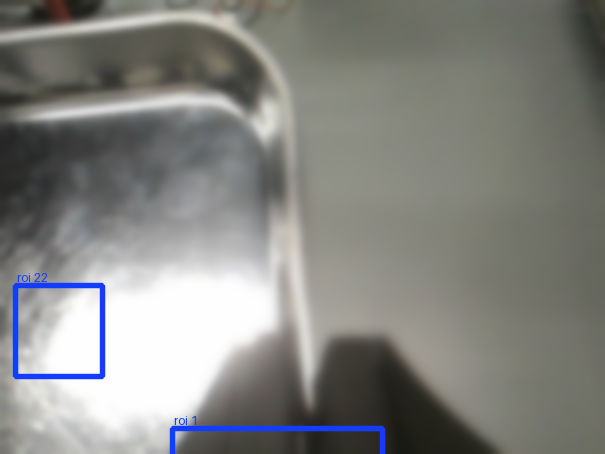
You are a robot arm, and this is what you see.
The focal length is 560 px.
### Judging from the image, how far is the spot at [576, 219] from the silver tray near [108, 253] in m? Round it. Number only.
1.5

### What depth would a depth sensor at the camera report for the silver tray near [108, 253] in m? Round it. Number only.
0.2

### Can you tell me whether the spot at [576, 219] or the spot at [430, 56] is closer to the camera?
spot at [576, 219]

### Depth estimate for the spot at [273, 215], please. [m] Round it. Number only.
0.2

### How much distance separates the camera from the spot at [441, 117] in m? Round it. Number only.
1.8

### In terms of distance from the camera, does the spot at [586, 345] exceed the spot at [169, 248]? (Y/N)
Y

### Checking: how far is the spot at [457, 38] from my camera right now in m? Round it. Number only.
2.0

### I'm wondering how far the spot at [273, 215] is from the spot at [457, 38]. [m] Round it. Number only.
2.0

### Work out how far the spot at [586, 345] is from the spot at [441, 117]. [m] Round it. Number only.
0.8

